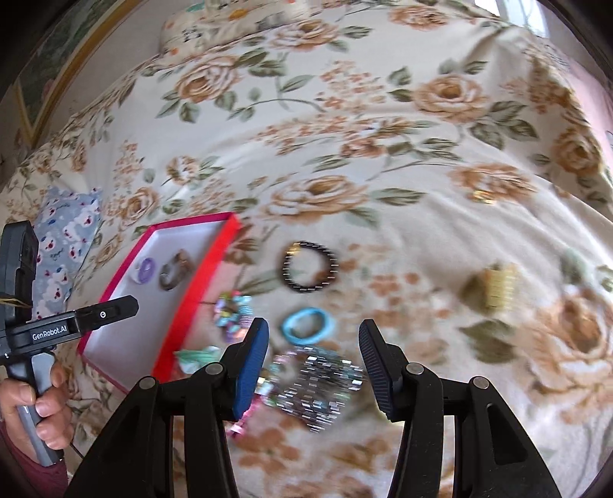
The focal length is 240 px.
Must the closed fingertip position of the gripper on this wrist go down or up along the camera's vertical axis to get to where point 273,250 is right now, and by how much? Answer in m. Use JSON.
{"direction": "up", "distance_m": 0.051}

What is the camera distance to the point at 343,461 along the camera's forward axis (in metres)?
0.109

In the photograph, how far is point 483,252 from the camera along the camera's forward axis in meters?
0.186

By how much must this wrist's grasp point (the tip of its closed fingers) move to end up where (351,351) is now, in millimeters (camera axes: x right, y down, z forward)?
(31, 32, 44)

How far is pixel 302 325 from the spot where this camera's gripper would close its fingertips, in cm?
7.5

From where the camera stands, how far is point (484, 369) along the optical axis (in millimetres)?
122

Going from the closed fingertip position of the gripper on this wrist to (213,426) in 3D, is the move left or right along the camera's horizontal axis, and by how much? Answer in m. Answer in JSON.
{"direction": "left", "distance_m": 0.028}

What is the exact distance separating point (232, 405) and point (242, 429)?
4.45 inches

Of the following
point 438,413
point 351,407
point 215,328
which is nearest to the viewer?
point 438,413

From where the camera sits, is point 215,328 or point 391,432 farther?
point 215,328

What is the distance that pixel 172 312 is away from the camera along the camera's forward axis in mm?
257

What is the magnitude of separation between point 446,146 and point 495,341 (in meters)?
0.356

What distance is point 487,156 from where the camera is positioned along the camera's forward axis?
0.299m

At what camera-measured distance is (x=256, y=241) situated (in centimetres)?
30.4

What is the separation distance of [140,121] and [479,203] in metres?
0.765

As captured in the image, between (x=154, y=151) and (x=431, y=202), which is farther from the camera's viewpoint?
(x=154, y=151)

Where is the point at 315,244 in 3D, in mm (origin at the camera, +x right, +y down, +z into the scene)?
(6, -20, 264)

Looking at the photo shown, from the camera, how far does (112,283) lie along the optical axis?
29.6cm

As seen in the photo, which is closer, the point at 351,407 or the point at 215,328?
the point at 351,407

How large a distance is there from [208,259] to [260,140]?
352mm

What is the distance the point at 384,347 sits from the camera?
0.089 metres

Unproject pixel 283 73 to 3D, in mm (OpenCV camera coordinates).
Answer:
(-62, -425, 403)

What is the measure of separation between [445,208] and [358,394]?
0.732ft

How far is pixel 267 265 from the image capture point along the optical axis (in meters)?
0.268

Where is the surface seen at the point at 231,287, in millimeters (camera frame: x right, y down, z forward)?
(-93, 29, 264)

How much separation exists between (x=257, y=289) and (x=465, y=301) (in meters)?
0.205

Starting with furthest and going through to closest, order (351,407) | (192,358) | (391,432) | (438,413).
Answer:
1. (192,358)
2. (351,407)
3. (391,432)
4. (438,413)
